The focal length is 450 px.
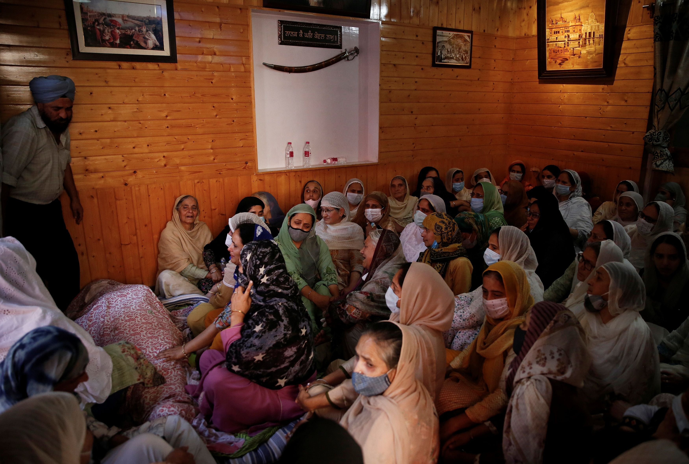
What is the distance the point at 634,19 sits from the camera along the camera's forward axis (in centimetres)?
533

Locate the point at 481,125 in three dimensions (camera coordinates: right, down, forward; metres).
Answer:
(2.09, -1.62, 6.81)

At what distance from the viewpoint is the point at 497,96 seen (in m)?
6.88

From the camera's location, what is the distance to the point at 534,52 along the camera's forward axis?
663 centimetres

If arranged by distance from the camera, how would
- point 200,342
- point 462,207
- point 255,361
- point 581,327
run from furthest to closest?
point 462,207 → point 200,342 → point 255,361 → point 581,327

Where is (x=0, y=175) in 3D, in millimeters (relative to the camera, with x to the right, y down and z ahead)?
(-2458, -405, 3193)

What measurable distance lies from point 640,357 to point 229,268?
236cm

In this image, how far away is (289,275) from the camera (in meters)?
2.37

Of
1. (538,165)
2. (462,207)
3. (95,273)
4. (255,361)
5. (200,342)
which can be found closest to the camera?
(255,361)

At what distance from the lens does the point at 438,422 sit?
1731 mm

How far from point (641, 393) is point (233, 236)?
235 centimetres

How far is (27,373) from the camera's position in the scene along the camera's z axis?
129 centimetres

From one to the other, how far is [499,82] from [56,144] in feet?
19.4

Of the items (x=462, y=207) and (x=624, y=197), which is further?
(x=462, y=207)

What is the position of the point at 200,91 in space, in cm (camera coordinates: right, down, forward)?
(-140, -137, 436)

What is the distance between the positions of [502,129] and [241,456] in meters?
6.45

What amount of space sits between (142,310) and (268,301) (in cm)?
143

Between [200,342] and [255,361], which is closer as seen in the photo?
[255,361]

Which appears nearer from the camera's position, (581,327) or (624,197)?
(581,327)

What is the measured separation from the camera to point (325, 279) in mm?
3543

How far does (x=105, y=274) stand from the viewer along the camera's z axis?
4.13 m

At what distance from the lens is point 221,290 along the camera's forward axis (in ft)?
10.2

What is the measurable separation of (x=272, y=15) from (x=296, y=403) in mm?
4168
